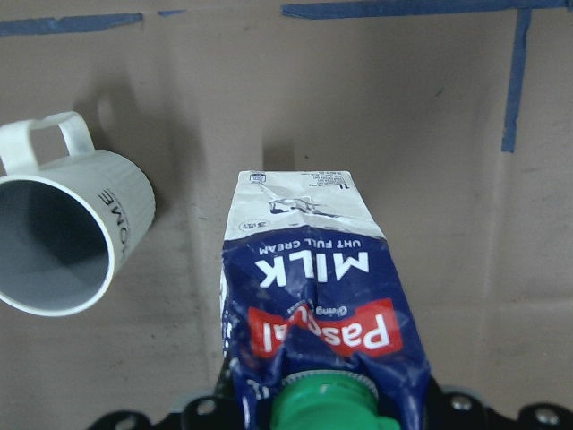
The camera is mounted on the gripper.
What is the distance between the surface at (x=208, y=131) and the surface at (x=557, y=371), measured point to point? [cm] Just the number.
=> 37.7
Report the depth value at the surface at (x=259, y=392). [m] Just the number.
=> 0.117
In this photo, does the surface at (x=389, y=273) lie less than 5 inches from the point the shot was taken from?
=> no
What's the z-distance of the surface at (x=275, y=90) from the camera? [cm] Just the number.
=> 28.7
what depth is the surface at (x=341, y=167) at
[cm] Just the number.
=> 30.8
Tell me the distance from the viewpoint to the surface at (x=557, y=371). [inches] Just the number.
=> 15.0
